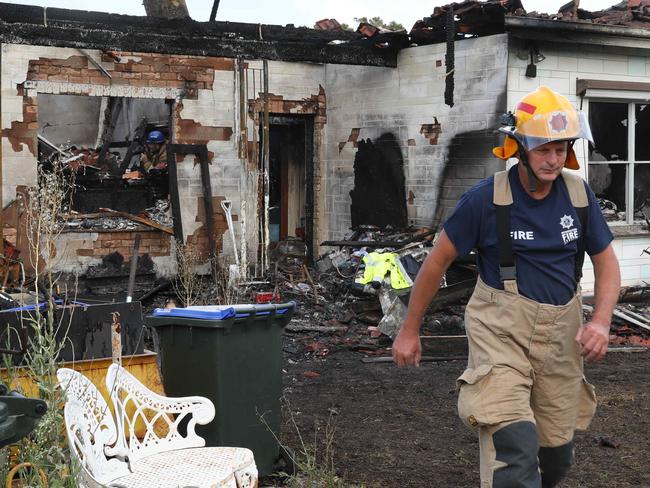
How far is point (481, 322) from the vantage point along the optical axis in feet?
12.5

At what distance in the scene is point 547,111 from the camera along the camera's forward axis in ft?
12.6

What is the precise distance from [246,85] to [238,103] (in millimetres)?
299

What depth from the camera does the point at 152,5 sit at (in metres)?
17.0

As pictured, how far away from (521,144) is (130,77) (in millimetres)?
9244

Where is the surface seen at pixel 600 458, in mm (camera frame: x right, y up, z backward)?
(1828, -1423, -5953)

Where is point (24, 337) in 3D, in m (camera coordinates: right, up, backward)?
(-1.48, -0.46, -4.41)

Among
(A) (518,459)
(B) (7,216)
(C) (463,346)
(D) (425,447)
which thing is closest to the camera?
(A) (518,459)

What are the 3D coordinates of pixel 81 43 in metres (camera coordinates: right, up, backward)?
(-2.82, 2.32, -10.38)

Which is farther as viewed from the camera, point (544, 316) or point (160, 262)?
point (160, 262)

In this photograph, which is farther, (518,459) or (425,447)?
(425,447)

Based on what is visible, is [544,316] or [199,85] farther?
[199,85]

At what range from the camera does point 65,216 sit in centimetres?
1198

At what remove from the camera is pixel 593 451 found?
612 cm

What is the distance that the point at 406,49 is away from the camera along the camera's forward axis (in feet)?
40.4

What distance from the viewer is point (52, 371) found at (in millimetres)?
3736

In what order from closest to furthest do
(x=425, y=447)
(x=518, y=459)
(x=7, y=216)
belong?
(x=518, y=459)
(x=425, y=447)
(x=7, y=216)

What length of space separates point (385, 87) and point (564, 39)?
9.30 ft

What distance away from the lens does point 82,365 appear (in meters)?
5.17

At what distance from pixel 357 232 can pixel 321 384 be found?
17.0ft

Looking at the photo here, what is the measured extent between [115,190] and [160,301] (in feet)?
6.03

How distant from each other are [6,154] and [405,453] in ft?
24.7

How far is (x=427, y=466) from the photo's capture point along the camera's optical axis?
5816 mm
